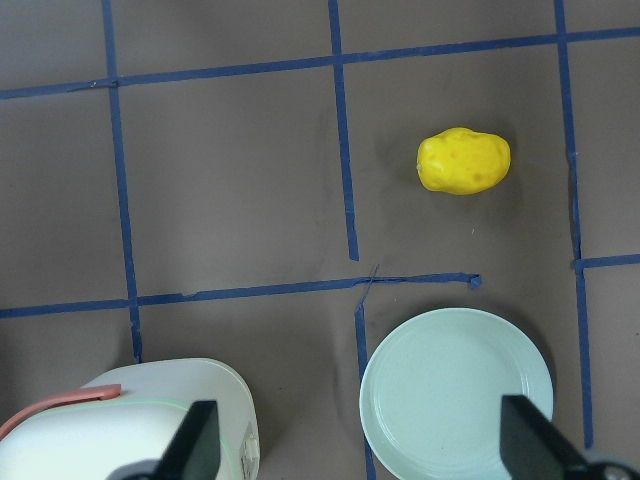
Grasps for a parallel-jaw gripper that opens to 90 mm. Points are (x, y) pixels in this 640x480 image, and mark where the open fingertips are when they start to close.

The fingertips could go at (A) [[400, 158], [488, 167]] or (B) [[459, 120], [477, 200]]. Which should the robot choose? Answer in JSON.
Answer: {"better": "B", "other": "finger_hits_object"}

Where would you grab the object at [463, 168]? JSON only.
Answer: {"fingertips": [[458, 204], [463, 120]]}

